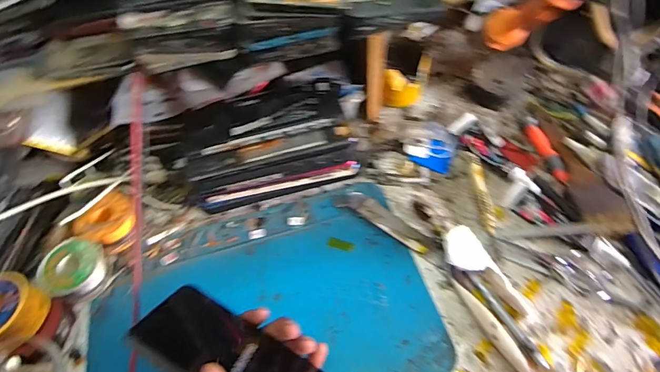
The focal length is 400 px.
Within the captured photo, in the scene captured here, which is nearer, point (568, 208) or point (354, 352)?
point (354, 352)

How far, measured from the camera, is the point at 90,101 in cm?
46.1

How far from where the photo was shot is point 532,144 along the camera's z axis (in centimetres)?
43.5

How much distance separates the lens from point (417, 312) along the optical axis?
34.4 centimetres

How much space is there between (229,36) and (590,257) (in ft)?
1.181

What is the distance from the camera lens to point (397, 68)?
449 millimetres

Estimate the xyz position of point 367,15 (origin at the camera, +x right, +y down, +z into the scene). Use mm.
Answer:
(27, -124, 288)

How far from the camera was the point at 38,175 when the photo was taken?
39.6 centimetres

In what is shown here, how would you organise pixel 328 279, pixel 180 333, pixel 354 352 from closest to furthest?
1. pixel 354 352
2. pixel 328 279
3. pixel 180 333

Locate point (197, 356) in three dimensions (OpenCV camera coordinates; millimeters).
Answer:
(-141, 181, 422)

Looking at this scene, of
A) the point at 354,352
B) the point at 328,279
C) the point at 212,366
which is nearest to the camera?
the point at 212,366

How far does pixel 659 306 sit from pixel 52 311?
51.4cm

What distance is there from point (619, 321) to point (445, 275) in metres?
0.143

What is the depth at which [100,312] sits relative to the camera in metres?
0.363

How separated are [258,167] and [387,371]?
0.207 m

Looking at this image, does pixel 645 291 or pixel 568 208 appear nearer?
pixel 645 291

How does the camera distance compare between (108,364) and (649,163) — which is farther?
(649,163)

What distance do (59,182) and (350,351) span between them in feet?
1.097

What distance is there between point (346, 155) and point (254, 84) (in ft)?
0.452

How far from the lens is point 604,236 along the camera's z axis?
0.362m

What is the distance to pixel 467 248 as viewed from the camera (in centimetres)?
35.6

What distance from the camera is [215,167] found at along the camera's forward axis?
0.358 meters

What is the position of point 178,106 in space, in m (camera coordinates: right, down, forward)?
(-0.161, -0.085, 0.422)
